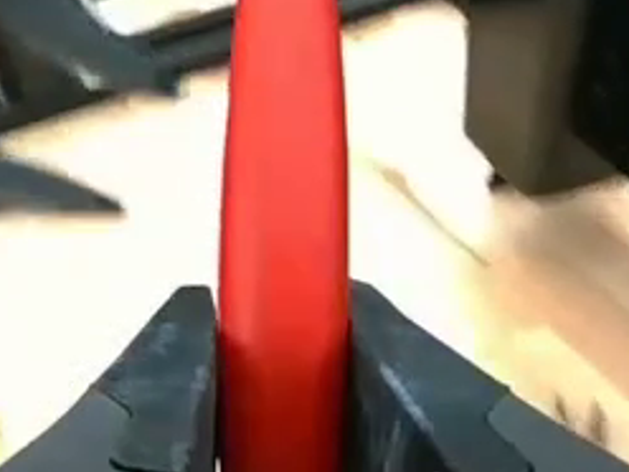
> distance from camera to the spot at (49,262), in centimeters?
49.8 centimeters.
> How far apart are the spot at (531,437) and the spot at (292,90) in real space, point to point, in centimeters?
4.4 centimeters.
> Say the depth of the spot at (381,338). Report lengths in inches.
3.5 inches.
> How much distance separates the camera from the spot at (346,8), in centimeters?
71.1 centimeters.
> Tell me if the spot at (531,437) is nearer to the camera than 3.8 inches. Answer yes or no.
Yes.
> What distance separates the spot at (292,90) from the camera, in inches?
3.7 inches.
